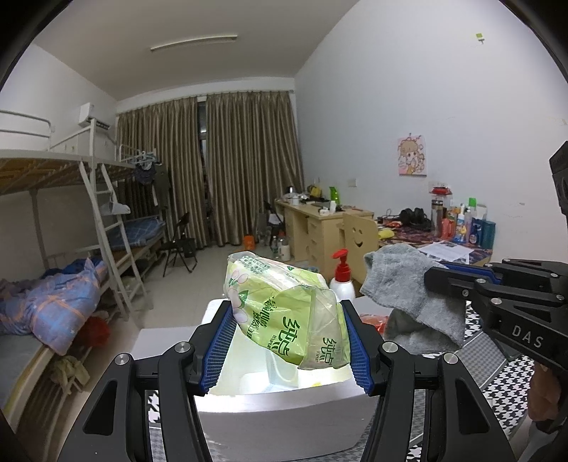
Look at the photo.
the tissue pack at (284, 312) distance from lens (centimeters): 9.8
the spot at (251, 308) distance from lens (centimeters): 10.5
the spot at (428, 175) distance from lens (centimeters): 123.7
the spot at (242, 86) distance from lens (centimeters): 309.9
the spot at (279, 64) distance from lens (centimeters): 272.9
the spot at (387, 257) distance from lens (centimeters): 16.9
